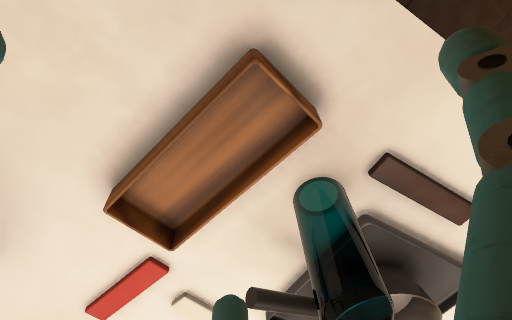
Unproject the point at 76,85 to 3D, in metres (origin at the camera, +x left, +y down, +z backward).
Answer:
(0.163, -0.068, -0.328)

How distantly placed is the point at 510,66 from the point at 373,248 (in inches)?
15.19

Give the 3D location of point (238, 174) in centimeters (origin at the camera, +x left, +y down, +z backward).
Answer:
(1.9, 1.5, -38.5)

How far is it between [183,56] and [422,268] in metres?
0.41

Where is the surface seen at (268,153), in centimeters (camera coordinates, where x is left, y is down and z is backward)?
(-1.3, -0.7, -36.6)

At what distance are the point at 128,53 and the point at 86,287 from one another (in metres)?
0.33

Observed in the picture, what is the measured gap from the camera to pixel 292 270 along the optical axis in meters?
0.48

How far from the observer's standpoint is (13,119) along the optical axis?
0.34 m

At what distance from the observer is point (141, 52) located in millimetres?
316

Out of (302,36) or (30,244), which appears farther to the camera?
(30,244)

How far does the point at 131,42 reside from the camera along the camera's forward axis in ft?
1.02

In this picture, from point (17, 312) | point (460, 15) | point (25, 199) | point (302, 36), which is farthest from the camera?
point (460, 15)

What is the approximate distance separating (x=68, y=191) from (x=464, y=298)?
0.40 m

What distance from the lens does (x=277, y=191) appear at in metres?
0.41

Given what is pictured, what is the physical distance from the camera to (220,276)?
47.7 cm

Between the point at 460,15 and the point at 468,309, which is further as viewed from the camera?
the point at 460,15

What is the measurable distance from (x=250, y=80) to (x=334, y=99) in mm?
85

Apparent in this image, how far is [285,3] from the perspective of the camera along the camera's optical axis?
301mm

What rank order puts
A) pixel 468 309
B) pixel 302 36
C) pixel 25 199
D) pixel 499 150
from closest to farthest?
pixel 468 309 < pixel 499 150 < pixel 302 36 < pixel 25 199

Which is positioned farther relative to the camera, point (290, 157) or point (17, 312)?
point (17, 312)

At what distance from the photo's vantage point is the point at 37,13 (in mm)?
294

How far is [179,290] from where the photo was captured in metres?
0.49

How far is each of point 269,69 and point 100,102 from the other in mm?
164
